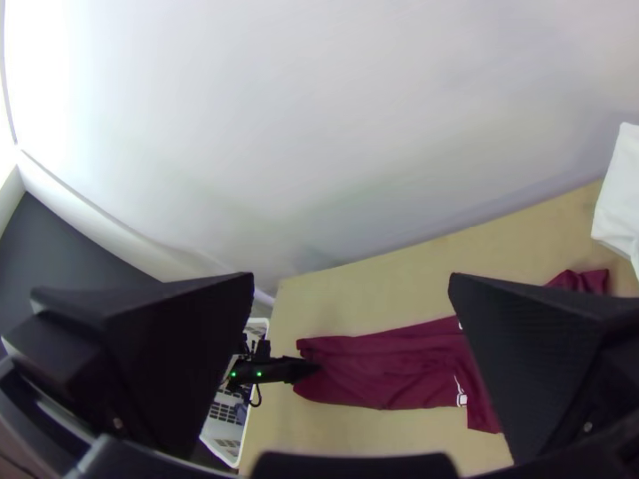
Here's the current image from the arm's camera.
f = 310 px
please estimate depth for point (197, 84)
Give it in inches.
approx. 18.5in
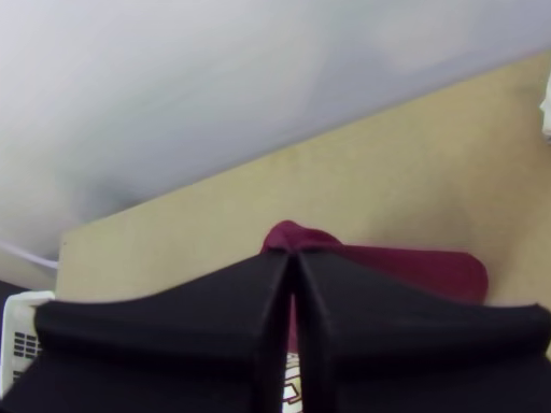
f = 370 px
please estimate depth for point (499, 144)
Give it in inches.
approx. 13.0in
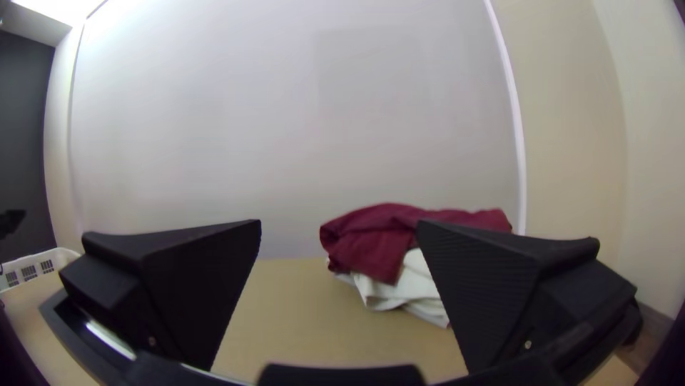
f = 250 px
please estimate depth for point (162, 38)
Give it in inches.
approx. 24.4in
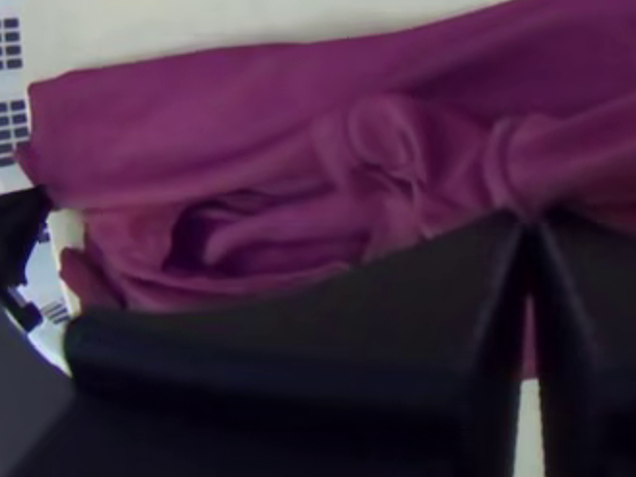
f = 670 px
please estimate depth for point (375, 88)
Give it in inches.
approx. 9.2in
